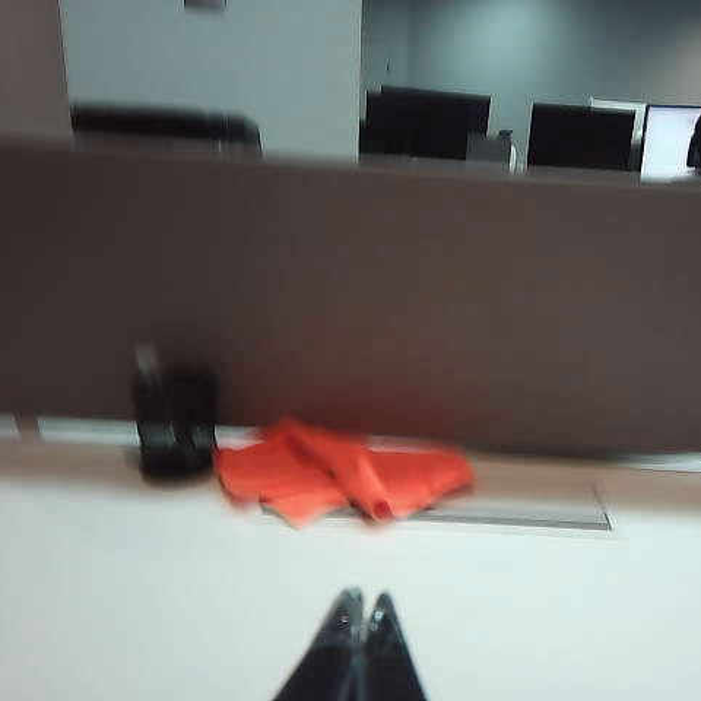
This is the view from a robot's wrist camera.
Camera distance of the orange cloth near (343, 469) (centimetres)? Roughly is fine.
Maybe 73 cm.
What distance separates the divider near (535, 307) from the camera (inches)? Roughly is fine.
Estimated at 30 in.
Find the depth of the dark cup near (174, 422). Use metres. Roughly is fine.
0.74 m, roughly.
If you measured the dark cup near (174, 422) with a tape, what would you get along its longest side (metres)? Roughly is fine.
Looks like 0.12 m.
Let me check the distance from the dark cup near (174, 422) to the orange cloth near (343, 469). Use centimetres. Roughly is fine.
The distance is about 19 cm.
